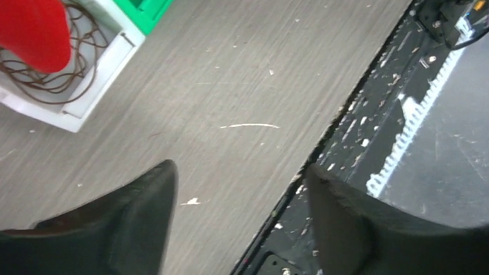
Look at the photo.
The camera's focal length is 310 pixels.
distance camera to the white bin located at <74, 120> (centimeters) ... 29.5
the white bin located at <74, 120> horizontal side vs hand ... left
